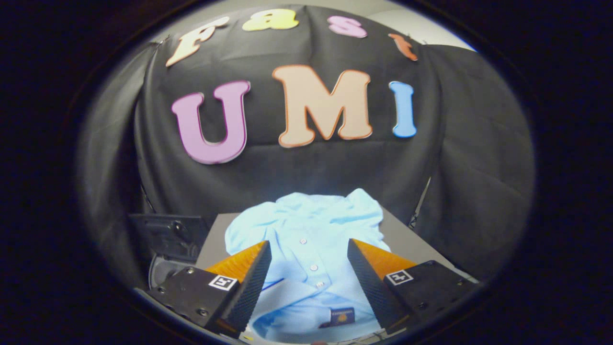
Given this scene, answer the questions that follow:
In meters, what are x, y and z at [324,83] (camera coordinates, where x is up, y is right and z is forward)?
(0.342, 0.044, 0.401)

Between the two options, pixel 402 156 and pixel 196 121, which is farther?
pixel 402 156

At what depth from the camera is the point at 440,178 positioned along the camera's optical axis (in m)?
0.697

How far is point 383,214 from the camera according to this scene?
275 millimetres

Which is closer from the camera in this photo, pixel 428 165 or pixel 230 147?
pixel 230 147

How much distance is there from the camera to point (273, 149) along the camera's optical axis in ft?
1.546

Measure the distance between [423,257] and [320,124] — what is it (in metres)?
0.453

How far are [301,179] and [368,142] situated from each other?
0.946 ft

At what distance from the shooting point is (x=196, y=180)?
18.43 inches

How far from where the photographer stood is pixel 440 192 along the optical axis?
70.2cm

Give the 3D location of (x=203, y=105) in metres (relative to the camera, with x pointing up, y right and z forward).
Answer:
(0.266, -0.339, 0.353)

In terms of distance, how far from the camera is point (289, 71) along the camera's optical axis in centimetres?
34.9

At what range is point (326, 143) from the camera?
19.59 inches

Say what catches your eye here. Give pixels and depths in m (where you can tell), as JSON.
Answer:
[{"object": "light blue buttoned shirt", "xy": [306, 239]}, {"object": "grey table", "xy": [406, 239], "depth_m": 0.198}, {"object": "raised lid", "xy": [165, 229]}]

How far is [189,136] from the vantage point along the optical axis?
1.286 ft

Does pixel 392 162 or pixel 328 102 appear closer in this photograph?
pixel 328 102

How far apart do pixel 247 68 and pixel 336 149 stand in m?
0.432

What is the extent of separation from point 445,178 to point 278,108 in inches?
37.23
